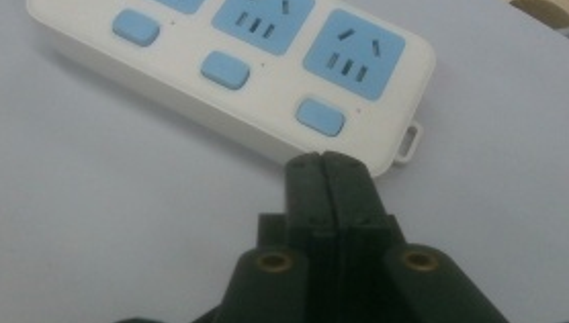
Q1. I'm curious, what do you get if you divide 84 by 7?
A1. Dividing 84 by 7 gives 12.

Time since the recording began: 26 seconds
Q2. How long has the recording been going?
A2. The recording has been going for 26 seconds.

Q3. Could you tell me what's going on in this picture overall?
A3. A white power strip with light blue sockets and buttons lies on a pale, plain surface. A dark gripper with its jaws together reaches in from the bottom of the view, and a bit of something brownish shows in the top right corner.

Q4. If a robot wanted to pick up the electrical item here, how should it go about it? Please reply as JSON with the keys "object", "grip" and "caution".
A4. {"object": "power strip", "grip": "open the jaws and hold it firmly across its narrow sides", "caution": "avoid pressing the buttons or poking anything into the slots"}

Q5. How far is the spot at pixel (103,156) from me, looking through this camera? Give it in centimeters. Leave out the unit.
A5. 19.4

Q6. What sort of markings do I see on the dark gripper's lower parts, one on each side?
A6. Round, brass-coloured rings

